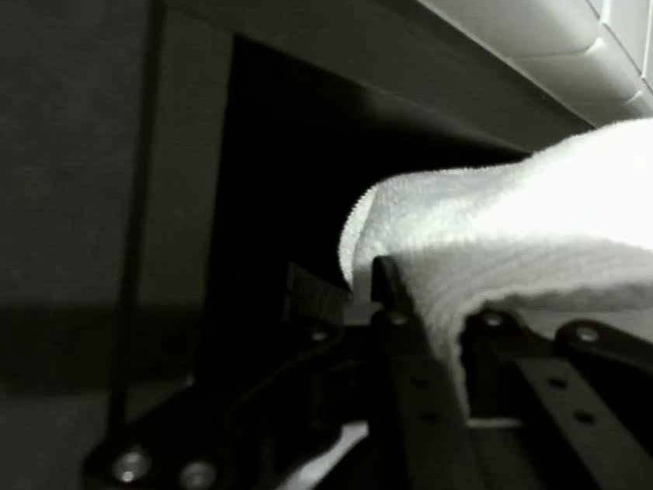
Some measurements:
(1) Range to the surface at (130,373) (centimetres)?
Solution: About 10.5 cm.
(2) what is distance of the surface at (638,82) to the camera
Give it in centimetres.
Solution: That's 24.1 cm.
(3) How far into the scene is the surface at (65,248), counting from the camera (centimetres)?
Solution: Roughly 9.2 cm from the viewpoint.
(4) Can you tell how far the surface at (61,196) is from the camera (centimetres)?
Solution: The camera is 9.0 cm from the surface at (61,196).
(5) Depth comparison between the surface at (442,471) and the surface at (296,481): which is farther?
Solution: The surface at (296,481) is the more distant one.
